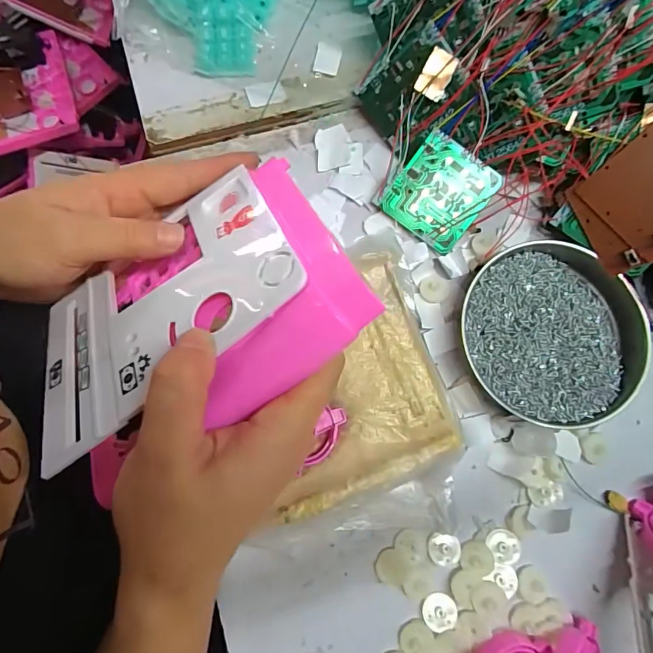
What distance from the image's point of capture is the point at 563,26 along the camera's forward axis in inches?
11.24

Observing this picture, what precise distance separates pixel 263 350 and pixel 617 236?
285 mm

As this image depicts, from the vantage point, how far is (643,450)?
32.5 cm

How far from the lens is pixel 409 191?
13.37 inches

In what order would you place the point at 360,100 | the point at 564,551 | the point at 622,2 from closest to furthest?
1. the point at 622,2
2. the point at 564,551
3. the point at 360,100

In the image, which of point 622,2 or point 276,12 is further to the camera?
point 276,12

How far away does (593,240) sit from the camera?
32.4 centimetres

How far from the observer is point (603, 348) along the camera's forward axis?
1.060 feet

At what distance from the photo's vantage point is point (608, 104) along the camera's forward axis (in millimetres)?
298

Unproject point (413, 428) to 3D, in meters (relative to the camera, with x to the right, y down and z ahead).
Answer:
(0.060, 0.071, 0.296)

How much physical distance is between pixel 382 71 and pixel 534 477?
1.076 feet

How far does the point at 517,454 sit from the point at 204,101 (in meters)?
0.370

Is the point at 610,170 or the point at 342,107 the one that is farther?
the point at 342,107

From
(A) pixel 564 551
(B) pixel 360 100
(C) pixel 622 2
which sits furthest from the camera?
(B) pixel 360 100

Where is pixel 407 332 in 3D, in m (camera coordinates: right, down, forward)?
(0.059, 0.004, 0.310)

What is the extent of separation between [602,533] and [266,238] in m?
0.319

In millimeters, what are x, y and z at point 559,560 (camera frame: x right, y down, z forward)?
(168, 168, 310)

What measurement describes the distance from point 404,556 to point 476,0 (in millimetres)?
390

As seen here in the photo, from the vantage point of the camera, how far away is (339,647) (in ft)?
0.964

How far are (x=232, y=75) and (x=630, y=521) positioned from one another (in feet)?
1.503

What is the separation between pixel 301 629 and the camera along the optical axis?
0.296 metres

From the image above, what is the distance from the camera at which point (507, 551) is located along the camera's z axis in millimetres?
302

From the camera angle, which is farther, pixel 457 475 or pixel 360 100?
pixel 360 100
